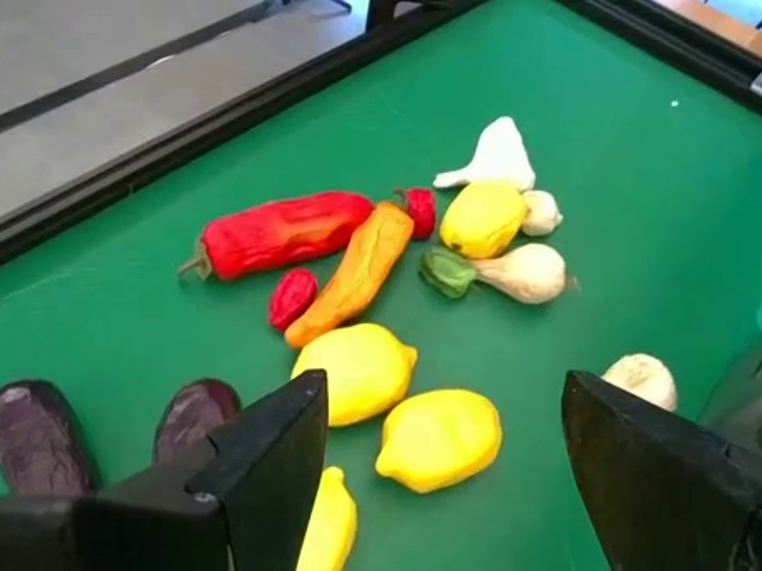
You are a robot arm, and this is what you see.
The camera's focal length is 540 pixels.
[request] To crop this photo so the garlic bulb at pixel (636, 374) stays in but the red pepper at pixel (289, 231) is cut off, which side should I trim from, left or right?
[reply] left
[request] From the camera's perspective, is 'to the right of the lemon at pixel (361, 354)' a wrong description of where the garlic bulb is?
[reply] no
